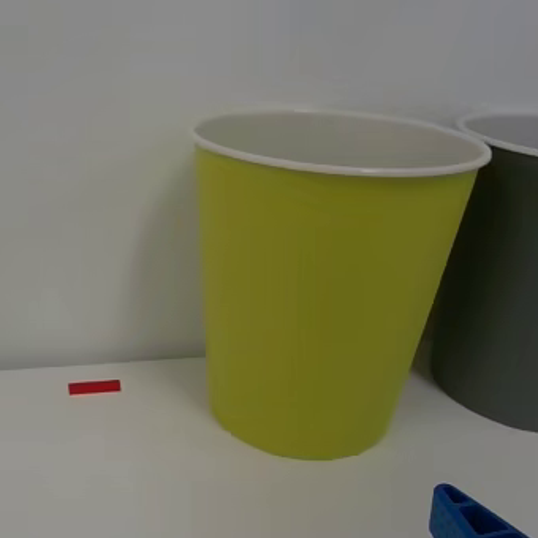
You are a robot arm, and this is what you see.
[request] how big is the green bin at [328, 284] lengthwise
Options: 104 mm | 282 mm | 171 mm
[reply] 282 mm
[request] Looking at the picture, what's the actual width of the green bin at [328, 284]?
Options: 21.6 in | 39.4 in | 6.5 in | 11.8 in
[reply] 6.5 in
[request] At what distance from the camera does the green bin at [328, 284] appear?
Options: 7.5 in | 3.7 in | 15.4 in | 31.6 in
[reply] 15.4 in
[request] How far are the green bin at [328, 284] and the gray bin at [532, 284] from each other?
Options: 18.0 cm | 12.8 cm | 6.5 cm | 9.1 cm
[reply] 18.0 cm
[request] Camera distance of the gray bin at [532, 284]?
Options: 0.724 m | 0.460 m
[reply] 0.460 m
